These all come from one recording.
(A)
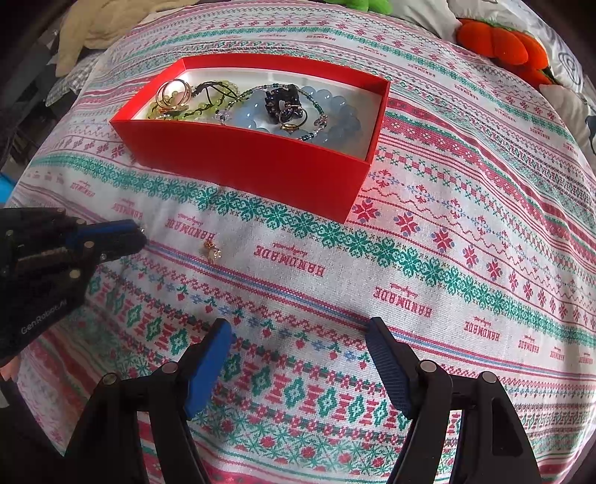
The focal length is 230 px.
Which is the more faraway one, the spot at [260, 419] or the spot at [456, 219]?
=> spot at [456, 219]
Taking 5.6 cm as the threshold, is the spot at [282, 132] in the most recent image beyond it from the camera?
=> Yes
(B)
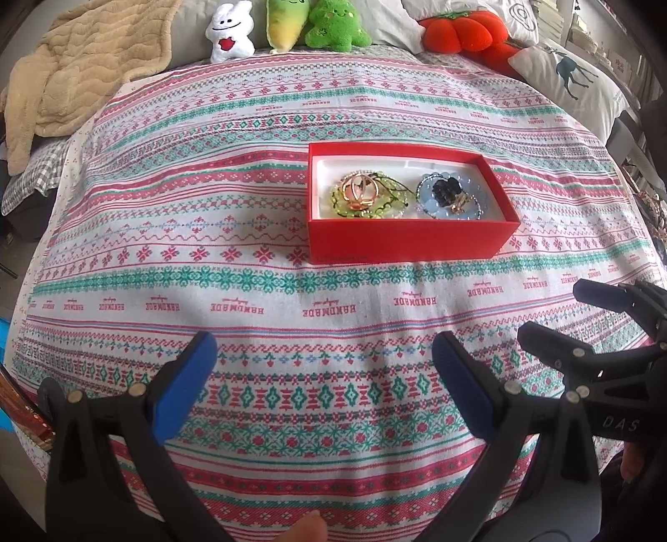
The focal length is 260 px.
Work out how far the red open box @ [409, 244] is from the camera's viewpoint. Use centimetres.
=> 19.3
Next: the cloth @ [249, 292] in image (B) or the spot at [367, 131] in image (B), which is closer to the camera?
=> cloth @ [249, 292] in image (B)
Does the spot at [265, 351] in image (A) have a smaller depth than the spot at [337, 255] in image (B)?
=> Yes
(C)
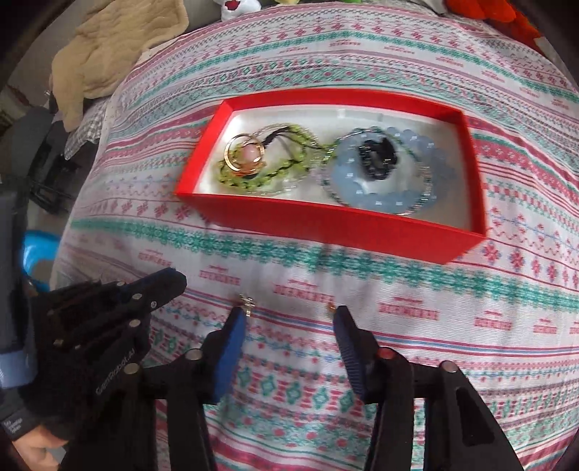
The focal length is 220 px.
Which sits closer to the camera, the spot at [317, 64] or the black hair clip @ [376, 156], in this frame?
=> black hair clip @ [376, 156]
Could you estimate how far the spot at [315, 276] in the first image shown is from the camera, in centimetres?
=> 14.0
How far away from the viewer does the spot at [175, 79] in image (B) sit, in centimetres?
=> 34.8
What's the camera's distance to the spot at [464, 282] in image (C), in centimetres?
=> 12.2
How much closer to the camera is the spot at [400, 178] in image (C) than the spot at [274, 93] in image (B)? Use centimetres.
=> 22.3
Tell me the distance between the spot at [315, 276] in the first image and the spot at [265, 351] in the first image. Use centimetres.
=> 5.5
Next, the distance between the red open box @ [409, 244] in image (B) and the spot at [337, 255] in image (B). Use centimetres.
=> 5.8
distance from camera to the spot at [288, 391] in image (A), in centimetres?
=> 12.2
